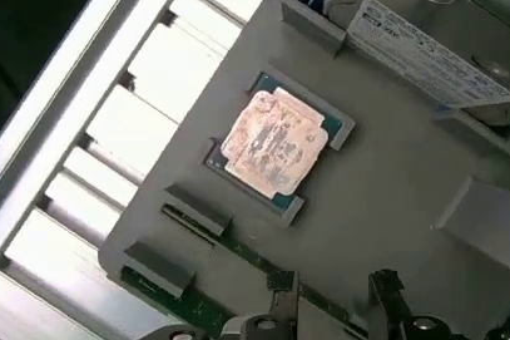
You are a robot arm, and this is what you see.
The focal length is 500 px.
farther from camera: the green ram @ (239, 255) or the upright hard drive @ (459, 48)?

I think the green ram.

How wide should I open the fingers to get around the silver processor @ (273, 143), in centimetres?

Approximately 4.3 centimetres.

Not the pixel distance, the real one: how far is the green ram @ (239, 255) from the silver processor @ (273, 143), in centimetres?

Roughly 5.6 centimetres.

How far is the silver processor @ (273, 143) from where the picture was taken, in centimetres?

Roughly 24.1 centimetres.

